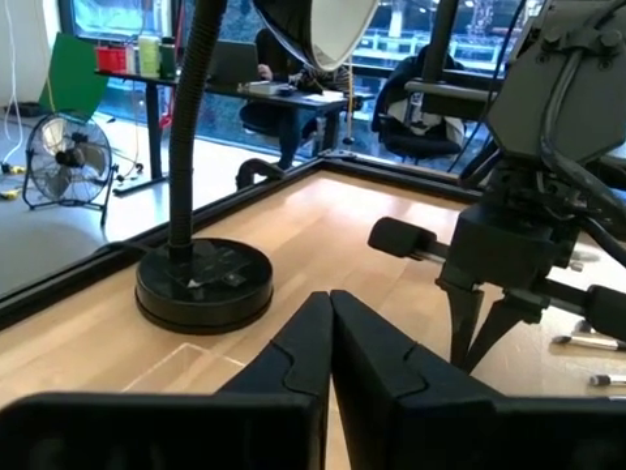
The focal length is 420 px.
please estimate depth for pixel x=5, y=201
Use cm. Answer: 246.2 cm.
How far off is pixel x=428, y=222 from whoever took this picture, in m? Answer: 0.624 m.
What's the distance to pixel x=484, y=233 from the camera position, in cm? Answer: 28.4 cm.
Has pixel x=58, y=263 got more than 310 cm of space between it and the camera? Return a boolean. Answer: False
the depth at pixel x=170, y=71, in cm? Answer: 240.8 cm.
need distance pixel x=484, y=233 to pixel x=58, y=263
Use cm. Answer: 212.2 cm.
